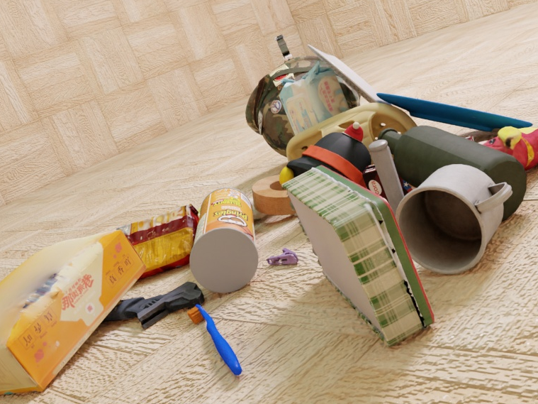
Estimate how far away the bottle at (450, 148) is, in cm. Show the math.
Edge pixels: (380, 136), (525, 191)
True span across the view: about 17.1 cm
Span in the image = sqrt((525 - 380)^2 + (191 - 136)^2) = 155 px
Focal length: about 650 px
Depth = focal length * true span / span in the image = 650 * 17.1 / 155 = 71.7 cm
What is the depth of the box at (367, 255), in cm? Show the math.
Edge pixels: (321, 165), (402, 341)
True span across the view: about 17.1 cm
Span in the image = sqrt((402 - 321)^2 + (341 - 165)^2) = 194 px
Depth = focal length * true span / span in the image = 650 * 17.1 / 194 = 57.3 cm
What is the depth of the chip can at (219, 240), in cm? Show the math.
Edge pixels: (224, 188), (223, 293)
True span across the view: about 13.3 cm
Span in the image = sqrt((224 - 223)^2 + (293 - 188)^2) = 105 px
Depth = focal length * true span / span in the image = 650 * 13.3 / 105 = 82.3 cm
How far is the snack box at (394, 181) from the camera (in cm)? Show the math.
Edge pixels: (390, 205), (456, 172)
True span across the view: about 9.2 cm
Span in the image = sqrt((456 - 390)^2 + (205 - 172)^2) = 74 px
Depth = focal length * true span / span in the image = 650 * 9.2 / 74 = 80.8 cm
